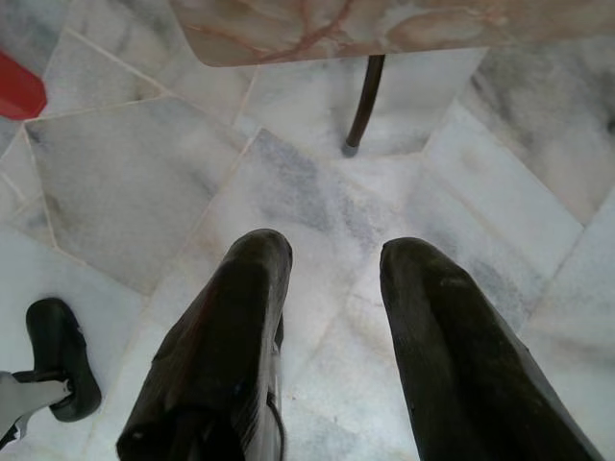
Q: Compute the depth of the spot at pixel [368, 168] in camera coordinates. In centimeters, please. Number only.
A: 66.7
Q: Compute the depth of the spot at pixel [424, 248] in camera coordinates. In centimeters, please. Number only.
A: 8.9
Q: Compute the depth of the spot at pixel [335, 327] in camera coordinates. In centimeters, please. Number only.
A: 65.8
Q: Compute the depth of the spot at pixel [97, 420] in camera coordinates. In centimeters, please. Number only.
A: 63.4
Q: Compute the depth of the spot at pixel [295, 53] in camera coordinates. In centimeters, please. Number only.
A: 37.8
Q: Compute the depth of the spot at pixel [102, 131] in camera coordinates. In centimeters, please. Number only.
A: 64.6
